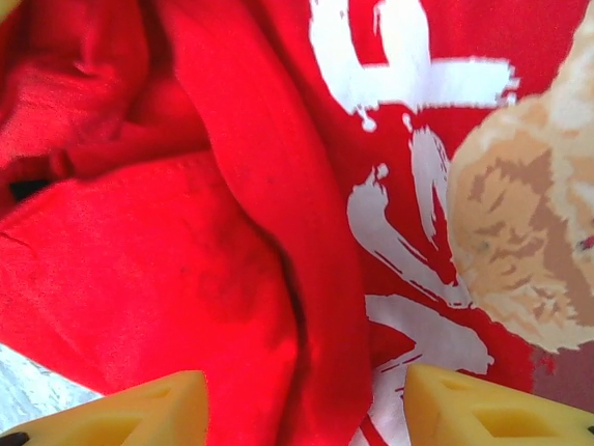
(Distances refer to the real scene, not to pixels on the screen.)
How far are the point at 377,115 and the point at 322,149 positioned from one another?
0.018 meters

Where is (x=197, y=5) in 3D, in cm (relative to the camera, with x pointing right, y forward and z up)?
(-2.9, 11.8, 6.3)

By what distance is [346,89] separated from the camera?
0.115m

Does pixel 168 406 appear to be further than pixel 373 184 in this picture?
No

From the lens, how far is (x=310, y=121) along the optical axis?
0.382 feet

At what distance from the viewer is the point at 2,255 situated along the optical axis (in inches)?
5.40

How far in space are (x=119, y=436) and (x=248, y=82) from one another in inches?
3.62

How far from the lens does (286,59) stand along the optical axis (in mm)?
118

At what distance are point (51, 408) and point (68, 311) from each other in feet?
0.383

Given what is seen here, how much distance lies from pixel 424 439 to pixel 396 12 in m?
0.100

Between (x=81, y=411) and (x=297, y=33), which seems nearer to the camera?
(x=81, y=411)

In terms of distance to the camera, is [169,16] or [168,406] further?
[169,16]

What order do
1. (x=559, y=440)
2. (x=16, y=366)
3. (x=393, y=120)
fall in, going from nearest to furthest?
(x=559, y=440) < (x=393, y=120) < (x=16, y=366)

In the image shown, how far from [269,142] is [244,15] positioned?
0.037m

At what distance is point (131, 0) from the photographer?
0.121m

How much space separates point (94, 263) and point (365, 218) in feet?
0.287

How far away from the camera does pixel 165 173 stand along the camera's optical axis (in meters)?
0.120

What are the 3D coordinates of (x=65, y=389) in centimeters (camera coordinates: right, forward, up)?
(-12.1, 20.8, -8.7)

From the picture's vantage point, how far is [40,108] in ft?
0.414

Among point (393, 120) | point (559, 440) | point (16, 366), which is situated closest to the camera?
point (559, 440)

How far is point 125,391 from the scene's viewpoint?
0.261 feet

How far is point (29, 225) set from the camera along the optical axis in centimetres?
13.3

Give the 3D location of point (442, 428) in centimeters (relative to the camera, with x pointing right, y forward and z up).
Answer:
(2.6, 7.0, -3.6)
